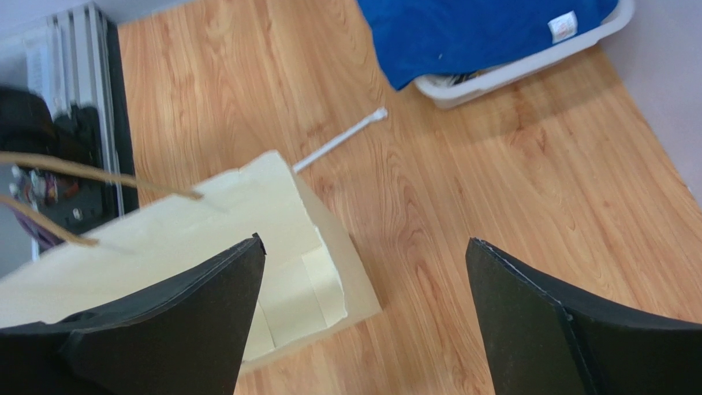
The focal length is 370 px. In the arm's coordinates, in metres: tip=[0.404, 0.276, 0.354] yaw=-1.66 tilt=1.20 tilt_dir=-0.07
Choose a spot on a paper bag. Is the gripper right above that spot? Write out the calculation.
Paper bag: at (316, 293)
Spot straight below the gripper: (384, 303)
Gap right in the picture: about -0.087 m
Gap up in the picture: about 0.014 m
Picture right, in the arm's axes = (cos(yaw), sin(yaw)) = (cos(-1.66), sin(-1.66)) = (-0.089, -0.996)
Picture up, in the arm's axes = (-sin(yaw), cos(yaw)) = (0.996, -0.089)
Move = gap right * picture right + gap up * picture up = -0.087 * (-0.089, -0.996) + 0.014 * (0.996, -0.089) = (0.022, 0.085) m
Target = tip + move = (0.404, 0.276) + (0.022, 0.085) = (0.426, 0.361) m
Distance to move = sqrt(0.022^2 + 0.085^2) = 0.088 m
Lined up (within 0.02 m)? 0.088 >= 0.02, so no
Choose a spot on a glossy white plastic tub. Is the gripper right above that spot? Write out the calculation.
Glossy white plastic tub: at (450, 96)
Spot straight below the gripper: (384, 303)
Gap right in the picture: about 0.082 m
Gap up in the picture: about 0.217 m
Picture right, in the arm's axes = (cos(yaw), sin(yaw)) = (cos(-1.66), sin(-1.66)) = (-0.089, -0.996)
Picture up, in the arm's axes = (-sin(yaw), cos(yaw)) = (0.996, -0.089)
Move = gap right * picture right + gap up * picture up = 0.082 * (-0.089, -0.996) + 0.217 * (0.996, -0.089) = (0.209, -0.101) m
Target = tip + move = (0.404, 0.276) + (0.209, -0.101) = (0.613, 0.175) m
Distance to move = sqrt(0.209^2 + (-0.101)^2) = 0.232 m
Lined up (within 0.02 m)? 0.232 >= 0.02, so no
